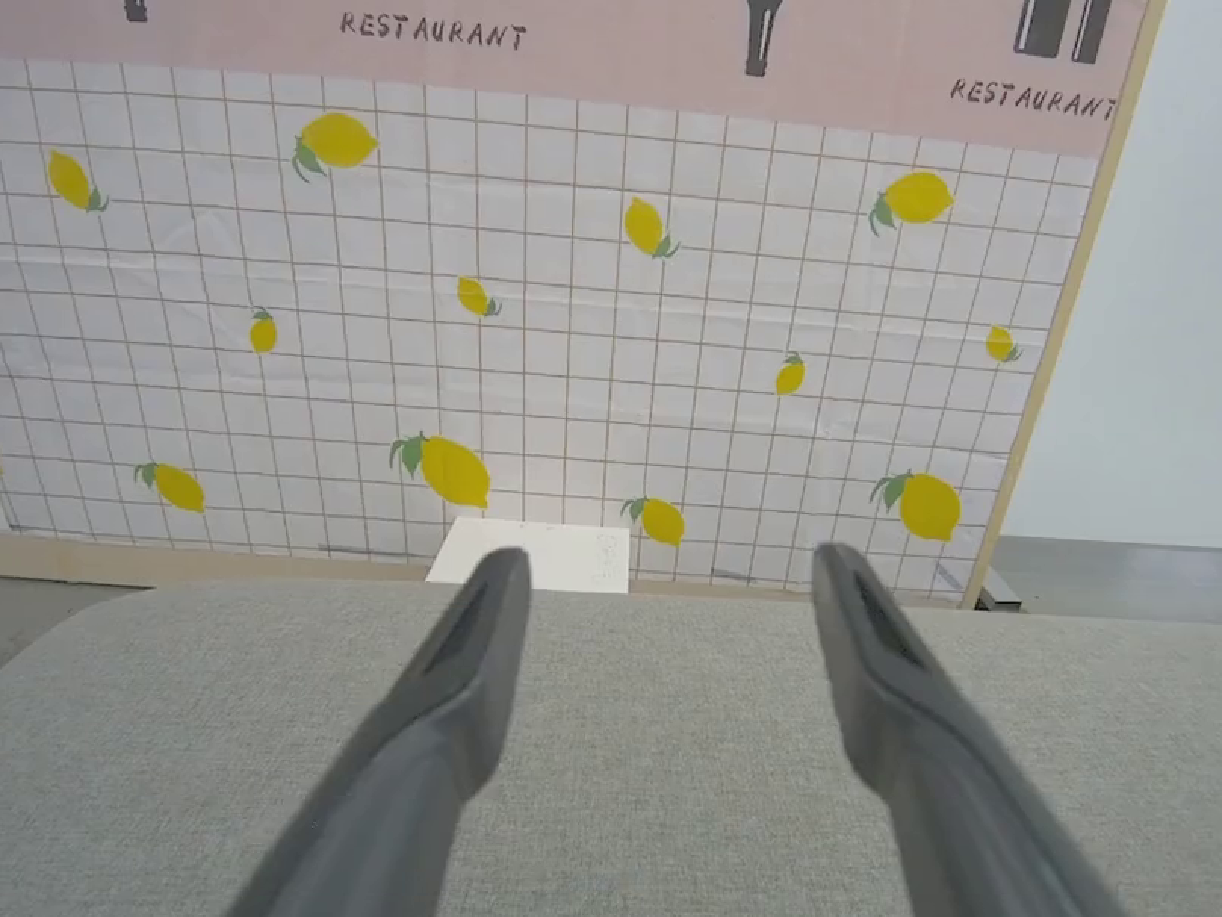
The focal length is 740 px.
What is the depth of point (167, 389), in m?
0.860
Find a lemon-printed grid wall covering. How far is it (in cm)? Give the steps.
Location: (378, 307)
Edges: (457, 513), (485, 93)
Size in pixels = √((485 − 457)² + (513 − 93)²) = 421 px
Physical size ≈ 46.8 cm
Distance from the camera = focal length × physical size / size in pixels = 740 × 46.8 / 421 = 82.3 cm
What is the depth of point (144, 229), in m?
0.774
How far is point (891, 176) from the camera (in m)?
0.763
